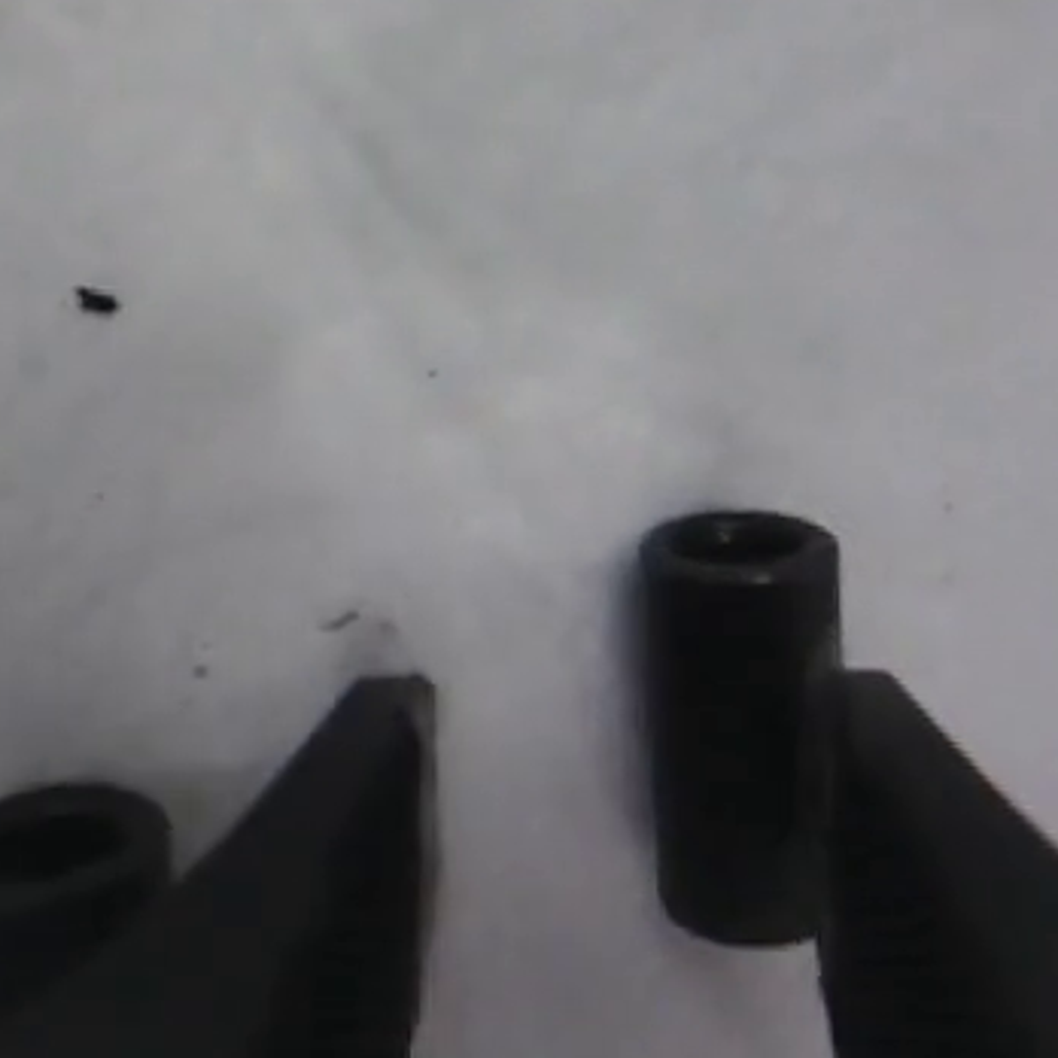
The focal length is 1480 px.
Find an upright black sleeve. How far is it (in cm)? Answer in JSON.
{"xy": [740, 712], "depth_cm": 12.8}
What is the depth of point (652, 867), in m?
0.142
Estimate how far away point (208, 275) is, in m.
0.116
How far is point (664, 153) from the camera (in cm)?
12.7
